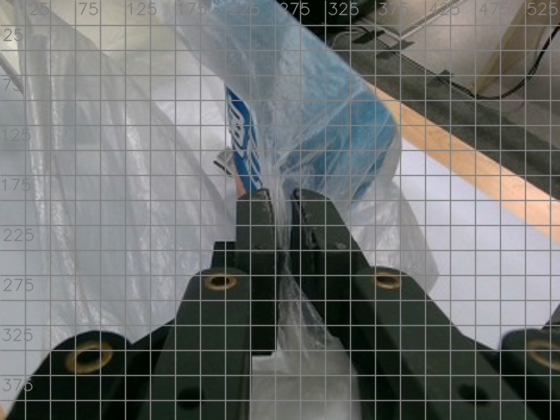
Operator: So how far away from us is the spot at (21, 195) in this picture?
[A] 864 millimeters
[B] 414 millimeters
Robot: B
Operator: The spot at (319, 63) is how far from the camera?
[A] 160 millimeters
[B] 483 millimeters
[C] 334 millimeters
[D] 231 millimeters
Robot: A
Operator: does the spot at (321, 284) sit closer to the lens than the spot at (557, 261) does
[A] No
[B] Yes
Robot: B
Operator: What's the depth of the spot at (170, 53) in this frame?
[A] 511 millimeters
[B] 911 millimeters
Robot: A
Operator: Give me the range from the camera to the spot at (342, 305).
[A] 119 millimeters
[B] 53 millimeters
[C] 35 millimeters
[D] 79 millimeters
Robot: D
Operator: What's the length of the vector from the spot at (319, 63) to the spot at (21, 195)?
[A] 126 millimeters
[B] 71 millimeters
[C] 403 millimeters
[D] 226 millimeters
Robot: C
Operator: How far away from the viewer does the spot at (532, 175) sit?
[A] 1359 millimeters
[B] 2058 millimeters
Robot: A
